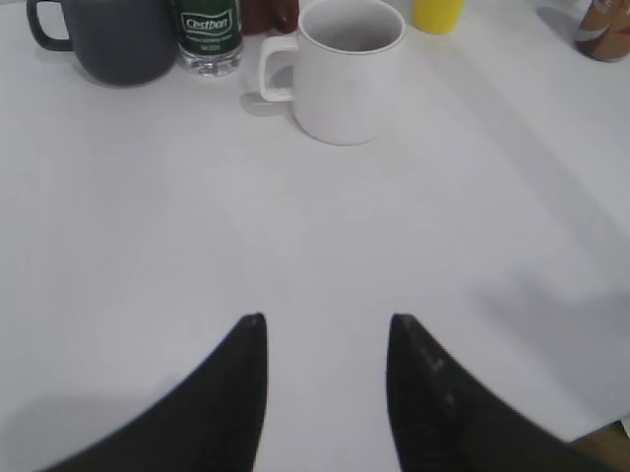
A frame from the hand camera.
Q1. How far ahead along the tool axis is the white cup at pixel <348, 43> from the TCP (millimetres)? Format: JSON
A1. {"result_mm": 344}

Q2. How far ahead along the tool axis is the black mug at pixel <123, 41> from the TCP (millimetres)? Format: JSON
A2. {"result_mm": 324}

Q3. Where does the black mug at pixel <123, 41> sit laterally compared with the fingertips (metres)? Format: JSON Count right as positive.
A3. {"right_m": -0.162}

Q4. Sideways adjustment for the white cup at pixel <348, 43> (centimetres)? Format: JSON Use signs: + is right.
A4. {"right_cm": 2.4}

